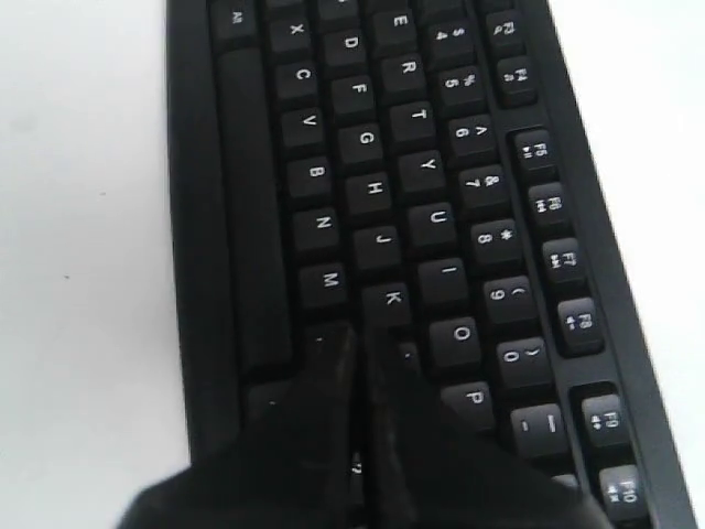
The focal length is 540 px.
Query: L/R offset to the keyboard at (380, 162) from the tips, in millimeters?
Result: right by 9
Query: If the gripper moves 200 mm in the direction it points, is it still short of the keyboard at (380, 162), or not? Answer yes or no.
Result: no
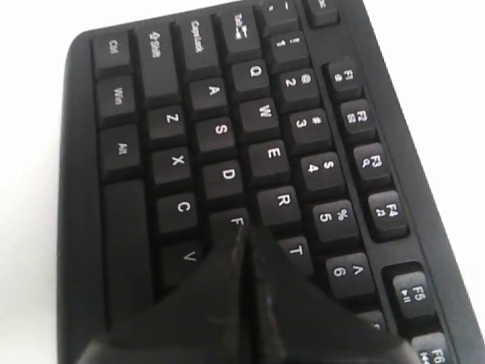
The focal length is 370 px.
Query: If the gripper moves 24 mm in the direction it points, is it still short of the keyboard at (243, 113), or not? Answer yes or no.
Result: yes
